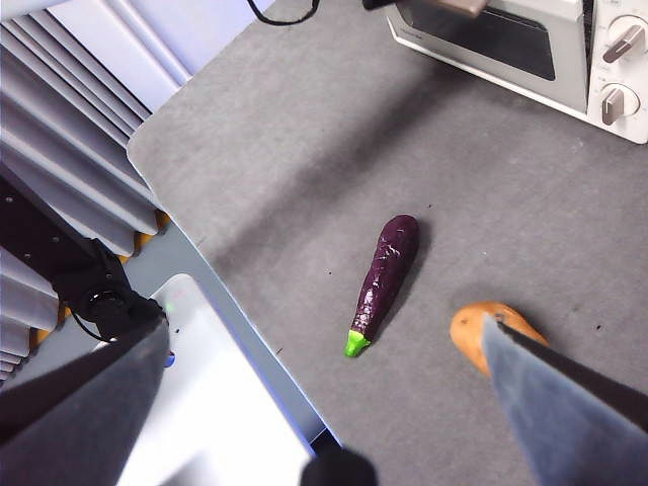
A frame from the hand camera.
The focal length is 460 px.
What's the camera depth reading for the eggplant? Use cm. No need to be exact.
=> 49
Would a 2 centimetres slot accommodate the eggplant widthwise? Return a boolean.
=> false
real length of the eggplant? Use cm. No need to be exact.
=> 16
